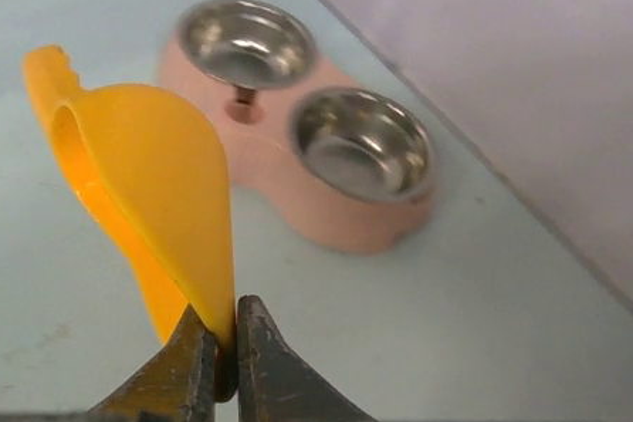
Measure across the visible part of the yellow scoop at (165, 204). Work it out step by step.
Actual size ≈ 3.5 cm
Edges: (111, 236), (226, 169)
Size in the image = √((226 − 111)² + (236 − 169)²) = 133 px
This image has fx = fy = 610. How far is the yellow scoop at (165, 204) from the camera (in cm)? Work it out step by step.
Distance from the camera = focal length × actual size / size in the image = 610 × 3.5 / 133 = 16.1 cm
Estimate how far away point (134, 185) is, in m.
0.14
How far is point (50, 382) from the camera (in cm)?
41.5
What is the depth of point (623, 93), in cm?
50.2
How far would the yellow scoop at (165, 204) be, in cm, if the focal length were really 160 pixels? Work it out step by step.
Distance from the camera = focal length × actual size / size in the image = 160 × 3.5 / 133 = 4.2 cm
